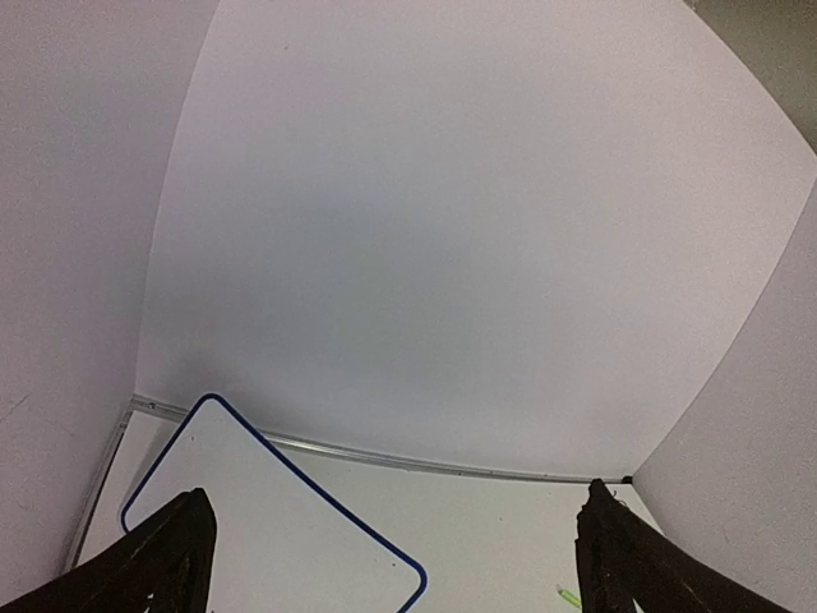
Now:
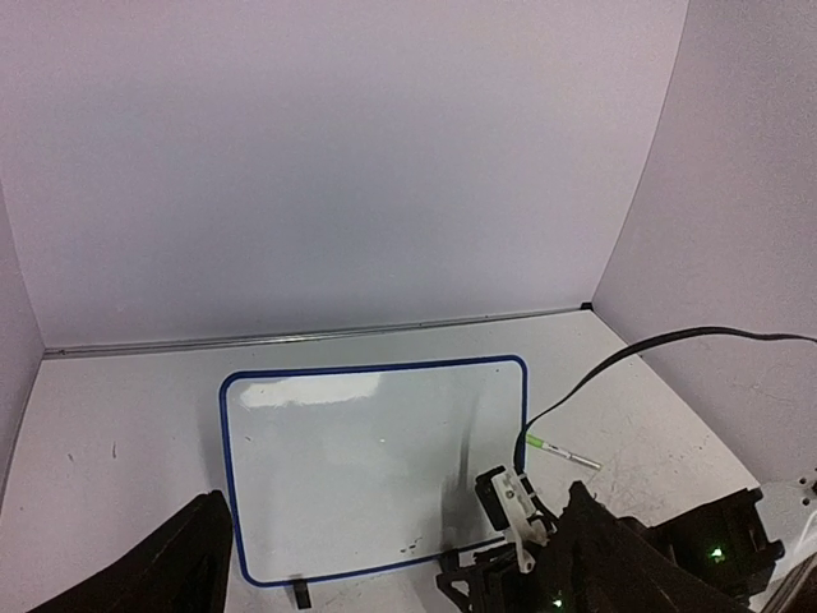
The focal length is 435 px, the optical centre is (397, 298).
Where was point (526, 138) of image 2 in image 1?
[636, 336]
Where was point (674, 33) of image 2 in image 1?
[776, 258]
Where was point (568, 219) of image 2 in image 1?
[642, 406]
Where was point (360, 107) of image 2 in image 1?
[521, 283]
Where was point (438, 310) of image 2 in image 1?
[511, 462]
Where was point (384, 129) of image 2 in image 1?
[533, 307]
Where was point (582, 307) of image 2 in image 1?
[623, 480]
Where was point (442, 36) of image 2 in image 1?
[606, 237]
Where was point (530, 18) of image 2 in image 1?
[676, 234]
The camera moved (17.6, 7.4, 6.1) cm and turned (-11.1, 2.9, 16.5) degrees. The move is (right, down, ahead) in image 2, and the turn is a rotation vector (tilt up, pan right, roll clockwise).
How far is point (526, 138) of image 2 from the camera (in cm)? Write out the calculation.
In image 1: (636, 336)
Lens distortion: too large to triangulate
Estimated depth ≈ 67.8 cm
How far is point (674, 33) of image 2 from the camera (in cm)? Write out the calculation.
In image 1: (776, 258)
Lens distortion: too large to triangulate
Estimated depth ≈ 64.0 cm
